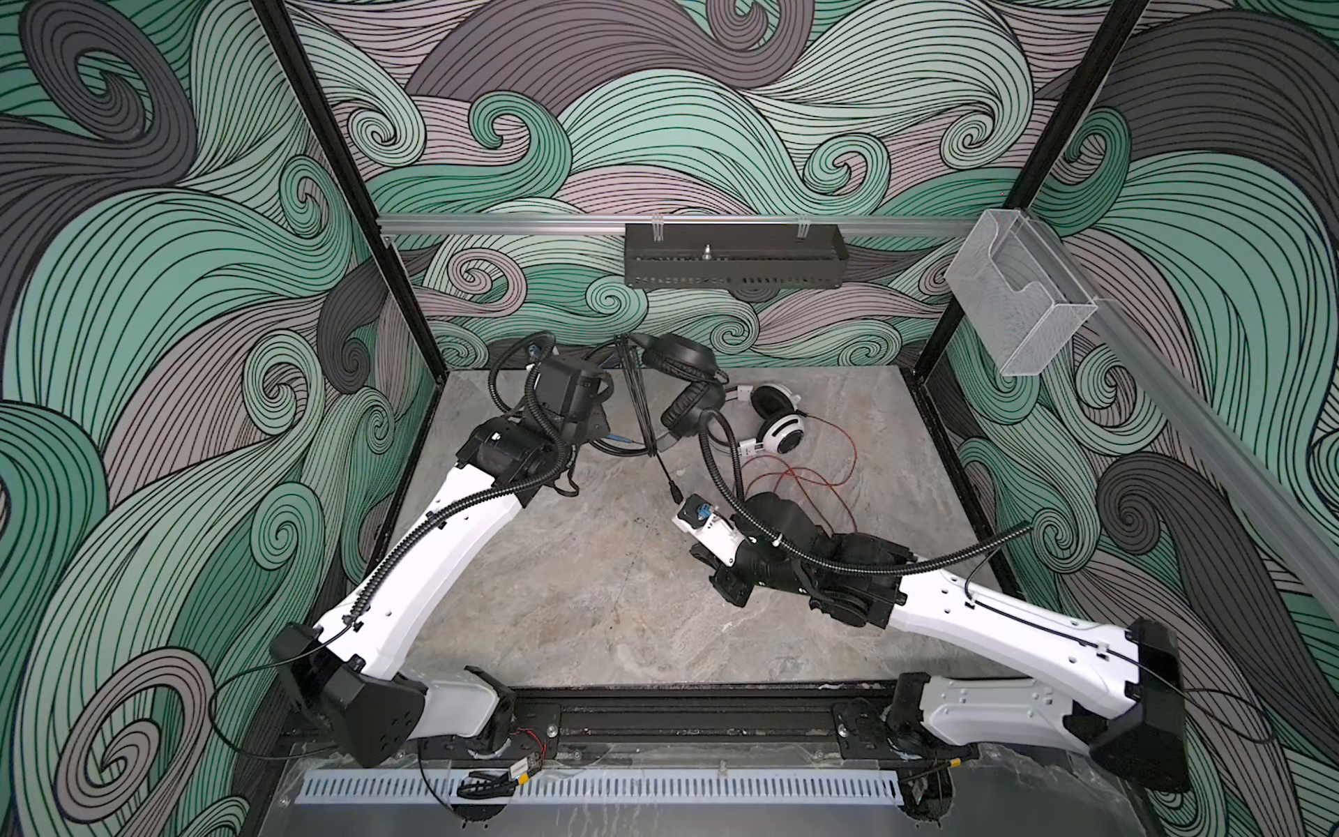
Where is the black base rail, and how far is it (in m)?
(867, 713), 0.762 m
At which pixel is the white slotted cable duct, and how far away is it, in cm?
(371, 790), 70.2 cm
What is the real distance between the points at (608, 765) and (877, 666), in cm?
44.4
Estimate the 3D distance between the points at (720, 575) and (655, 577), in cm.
32.4
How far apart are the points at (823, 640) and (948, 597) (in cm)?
42.2
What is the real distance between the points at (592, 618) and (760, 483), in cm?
42.2
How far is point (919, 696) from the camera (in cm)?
64.7
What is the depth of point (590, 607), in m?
0.873
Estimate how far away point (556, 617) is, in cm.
86.1
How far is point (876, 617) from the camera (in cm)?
49.9
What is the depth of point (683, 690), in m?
0.813
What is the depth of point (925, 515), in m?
0.998
